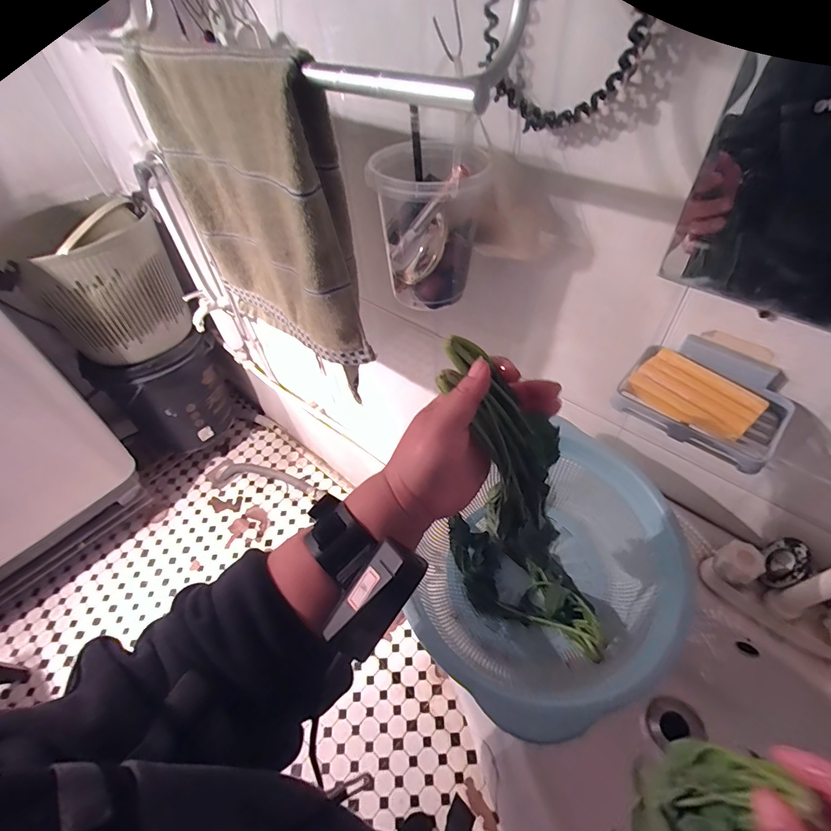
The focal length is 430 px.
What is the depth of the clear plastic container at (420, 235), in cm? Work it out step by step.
Edge pixels: (428, 138), (428, 310)
Real size ≈ 18.5 cm
Size in pixels = 310 − 138 = 172 px
Distance from the camera = focal length × real size ÷ size in pixels = 430 × 18.5 ÷ 172 = 46.2 cm
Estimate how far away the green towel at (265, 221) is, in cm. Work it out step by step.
Edge pixels: (209, 44), (360, 400)
Real size ≈ 45.2 cm
Size in pixels = √((360 − 209)² + (400 − 44)²) = 387 px
Distance from the camera = focal length × real size ÷ size in pixels = 430 × 45.2 ÷ 387 = 50.2 cm
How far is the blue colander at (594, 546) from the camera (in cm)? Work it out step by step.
Edge pixels: (457, 683), (665, 500)
Real size ≈ 30.2 cm
Size in pixels = √((665 − 457)² + (683 − 500)²) = 277 px
Distance from the camera = focal length × real size ÷ size in pixels = 430 × 30.2 ÷ 277 = 46.9 cm
